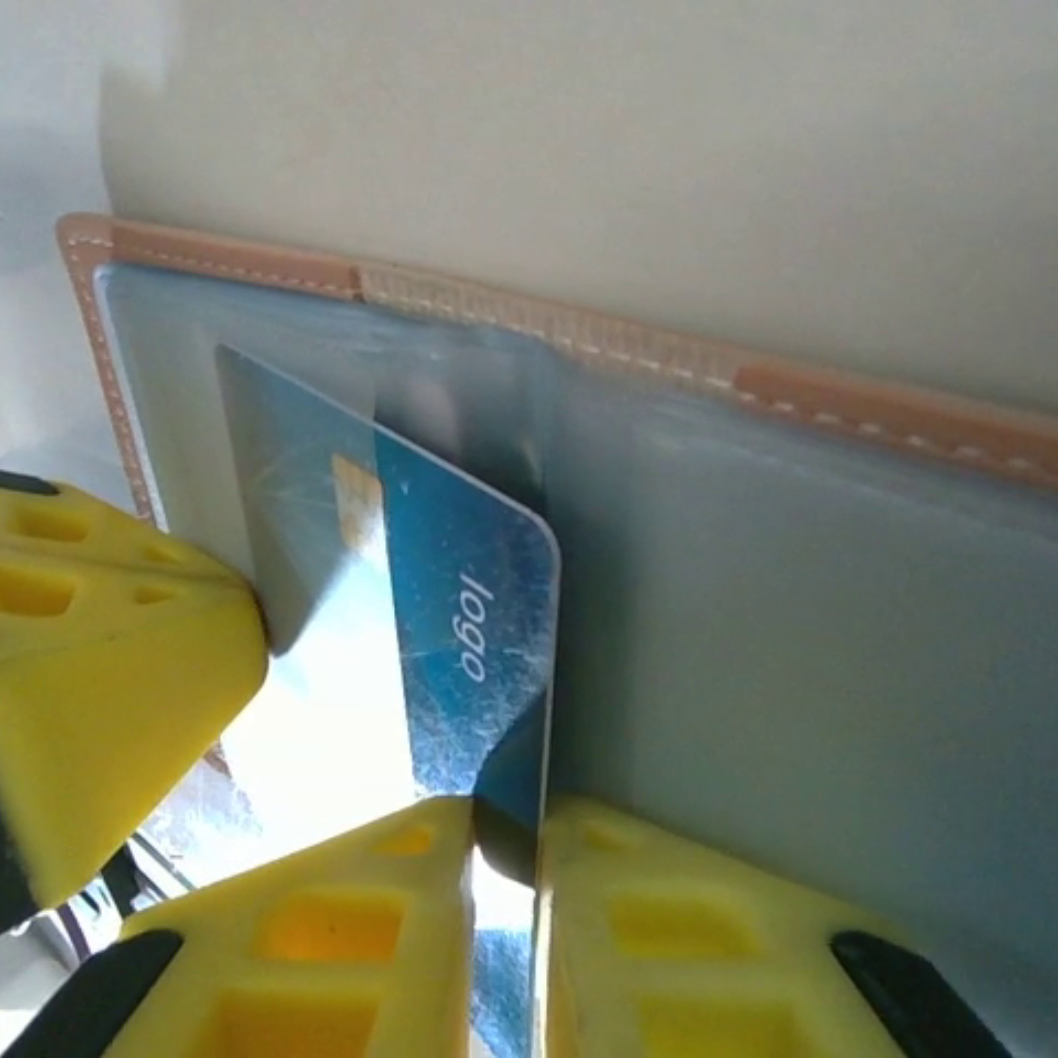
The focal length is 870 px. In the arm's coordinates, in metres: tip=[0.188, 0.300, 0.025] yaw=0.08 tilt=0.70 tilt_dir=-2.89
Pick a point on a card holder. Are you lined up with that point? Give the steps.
Card holder: at (856, 664)
Spot straight below the gripper: (508, 838)
Gap right in the image ≈ 0.027 m
Gap up in the image ≈ 0.034 m
Image right, in the arm's axes = (cos(yaw), sin(yaw)) = (cos(0.08), sin(0.08)) = (0.997, 0.080)
Image up, in the arm's axes = (-sin(yaw), cos(yaw)) = (-0.080, 0.997)
Move = gap right × image right + gap up × image up = 0.027 × (0.997, 0.080) + 0.034 × (-0.080, 0.997) = (0.024, 0.036) m
Goal = tip + move = (0.188, 0.300) + (0.024, 0.036) = (0.212, 0.336) m
Length of the move = √(0.024² + 0.036²) = 0.043 m
Lined up (within 0.02 m)? 0.043 ≥ 0.02, so no
